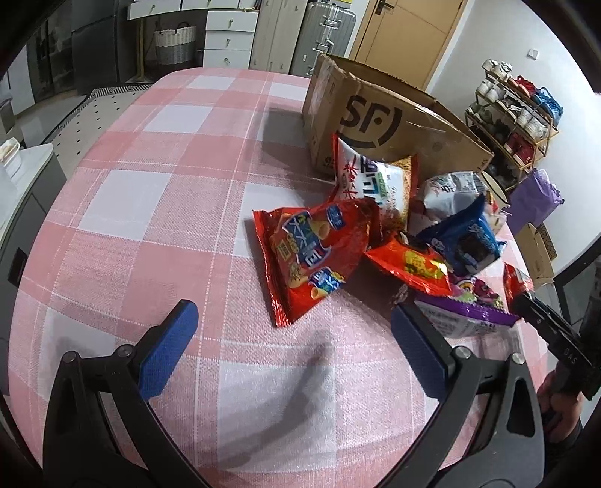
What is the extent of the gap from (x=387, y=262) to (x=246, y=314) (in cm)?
11.8

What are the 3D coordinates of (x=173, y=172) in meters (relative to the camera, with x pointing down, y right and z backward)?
(-0.073, -0.138, -0.233)

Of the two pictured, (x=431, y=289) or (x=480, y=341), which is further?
(x=480, y=341)

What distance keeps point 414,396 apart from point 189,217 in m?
0.271

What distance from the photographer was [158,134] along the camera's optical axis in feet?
0.875

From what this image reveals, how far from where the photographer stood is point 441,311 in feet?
0.503

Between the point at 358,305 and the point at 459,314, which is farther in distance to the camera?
the point at 358,305

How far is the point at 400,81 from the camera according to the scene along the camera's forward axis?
12.00 inches

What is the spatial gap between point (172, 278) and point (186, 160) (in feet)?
0.495

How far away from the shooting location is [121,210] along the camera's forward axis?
191mm

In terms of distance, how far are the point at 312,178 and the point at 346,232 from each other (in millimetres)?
144

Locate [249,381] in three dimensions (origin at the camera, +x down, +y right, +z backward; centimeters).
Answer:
(10.5, -3.2, -14.1)

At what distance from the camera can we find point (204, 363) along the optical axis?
0.462 feet

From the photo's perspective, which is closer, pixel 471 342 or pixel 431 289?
pixel 431 289

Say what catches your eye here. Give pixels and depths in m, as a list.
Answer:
- cardboard box (387, 124): 0.207 m
- pink checked tablecloth (150, 195): 0.208 m

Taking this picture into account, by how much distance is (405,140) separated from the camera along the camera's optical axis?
0.219 meters

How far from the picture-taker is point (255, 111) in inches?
13.63

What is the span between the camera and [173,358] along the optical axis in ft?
0.261
